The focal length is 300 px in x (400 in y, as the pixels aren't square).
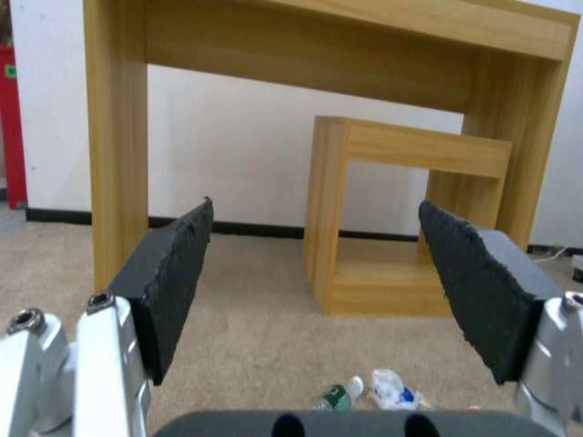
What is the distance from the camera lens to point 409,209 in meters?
1.564

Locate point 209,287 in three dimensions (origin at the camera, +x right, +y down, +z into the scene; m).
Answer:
(-0.282, 0.177, 0.995)

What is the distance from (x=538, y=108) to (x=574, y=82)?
1089 millimetres

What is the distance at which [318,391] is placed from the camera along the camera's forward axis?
668mm

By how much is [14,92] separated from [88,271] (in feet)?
2.783

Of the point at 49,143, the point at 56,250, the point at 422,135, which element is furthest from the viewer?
the point at 49,143

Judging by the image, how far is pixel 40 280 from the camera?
908mm

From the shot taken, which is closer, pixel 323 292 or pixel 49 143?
pixel 323 292

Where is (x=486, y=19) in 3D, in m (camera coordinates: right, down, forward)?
(0.564, -0.435, 0.828)

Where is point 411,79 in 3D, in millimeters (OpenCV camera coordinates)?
(480, -421, 1151)

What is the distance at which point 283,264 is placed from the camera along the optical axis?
1.222 m

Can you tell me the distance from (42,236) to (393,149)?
4.499ft

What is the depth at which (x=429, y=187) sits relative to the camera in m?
1.299

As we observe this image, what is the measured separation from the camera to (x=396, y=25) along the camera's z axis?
797 mm

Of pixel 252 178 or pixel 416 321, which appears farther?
pixel 252 178

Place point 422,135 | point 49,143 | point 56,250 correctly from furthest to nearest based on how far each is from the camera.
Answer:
1. point 49,143
2. point 56,250
3. point 422,135

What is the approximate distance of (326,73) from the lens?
1102mm

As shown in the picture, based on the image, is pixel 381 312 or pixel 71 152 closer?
pixel 381 312

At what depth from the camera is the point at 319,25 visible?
3.466 feet

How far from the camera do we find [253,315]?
891 mm

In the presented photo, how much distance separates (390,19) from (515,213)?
66.3cm

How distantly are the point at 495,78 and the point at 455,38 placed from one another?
400 millimetres

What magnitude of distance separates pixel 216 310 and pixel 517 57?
1206 mm
